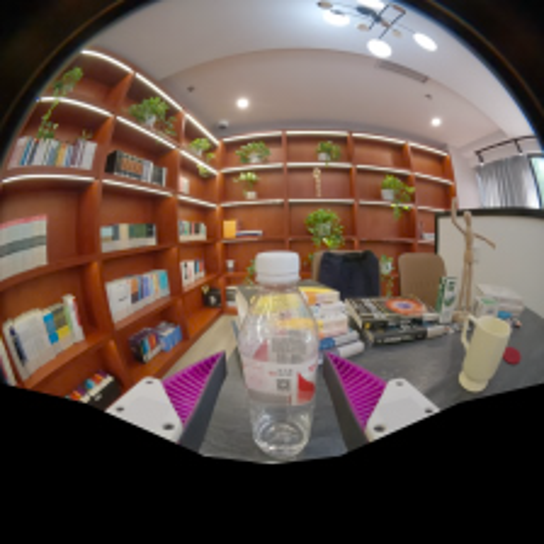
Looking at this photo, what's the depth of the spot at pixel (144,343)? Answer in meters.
1.331
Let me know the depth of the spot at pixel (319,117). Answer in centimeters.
194.8
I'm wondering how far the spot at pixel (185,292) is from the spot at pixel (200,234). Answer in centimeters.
83.3
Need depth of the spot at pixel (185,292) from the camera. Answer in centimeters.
182.6
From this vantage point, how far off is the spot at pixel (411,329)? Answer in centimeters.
40.2
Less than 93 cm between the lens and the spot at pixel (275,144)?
no
